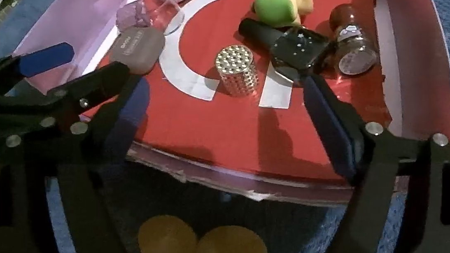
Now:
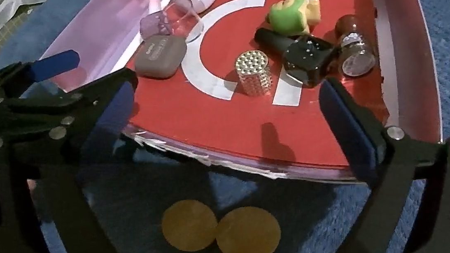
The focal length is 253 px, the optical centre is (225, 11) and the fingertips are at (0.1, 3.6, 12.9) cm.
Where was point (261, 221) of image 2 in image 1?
[244, 243]
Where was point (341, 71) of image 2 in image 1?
[337, 69]
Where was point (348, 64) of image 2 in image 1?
[345, 61]
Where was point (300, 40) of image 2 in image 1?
[290, 32]
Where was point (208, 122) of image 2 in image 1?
[186, 126]
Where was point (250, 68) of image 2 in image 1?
[233, 66]
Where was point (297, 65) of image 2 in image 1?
[287, 62]
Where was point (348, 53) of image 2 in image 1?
[346, 49]
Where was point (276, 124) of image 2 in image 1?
[263, 129]
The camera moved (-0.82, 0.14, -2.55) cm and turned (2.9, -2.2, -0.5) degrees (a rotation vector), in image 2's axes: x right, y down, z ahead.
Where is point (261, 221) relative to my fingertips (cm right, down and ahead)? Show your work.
Same point in image 1: (244, 243)
Lens distortion: too large to triangulate
Estimated depth ≈ 10.6 cm
Right of the camera ≈ 2.1 cm
Down from the camera ≈ 11.9 cm
From the fingertips = (right, down, depth) - fingertips = (2.1, 11.9, 10.6) - (0.1, 3.6, 12.9) = (2.0, 8.3, -2.3) cm
Between the fingers? no
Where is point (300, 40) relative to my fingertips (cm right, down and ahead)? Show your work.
Same point in image 1: (290, 32)
Lens distortion: small
With the camera's turn undone = (290, 32) rotated by (-2.9, 2.2, 0.5) degrees = (301, 46)
Disparity in y = 46 - 40 = 6 px, too small to triangulate
Estimated depth ≈ 20.1 cm
Right of the camera ≈ 6.2 cm
Down from the camera ≈ 2.3 cm
From the fingertips = (right, down, depth) - fingertips = (6.2, 2.3, 20.1) - (0.1, 3.6, 12.9) = (6.1, -1.3, 7.2) cm
Between the fingers? no
